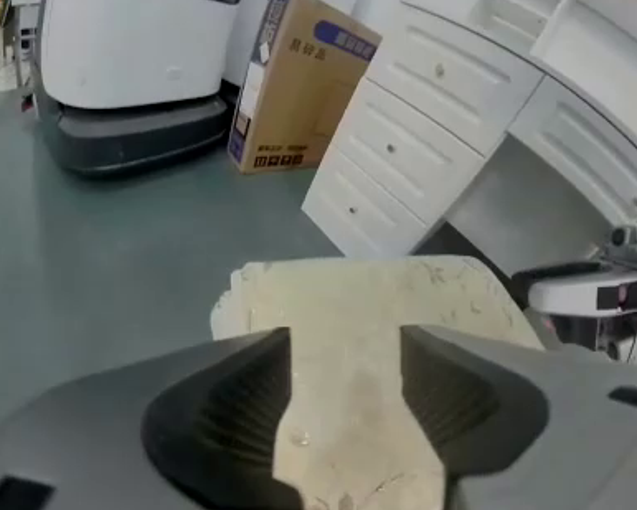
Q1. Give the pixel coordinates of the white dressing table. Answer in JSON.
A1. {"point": [401, 139]}

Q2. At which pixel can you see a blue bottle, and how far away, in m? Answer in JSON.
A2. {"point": null, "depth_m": null}

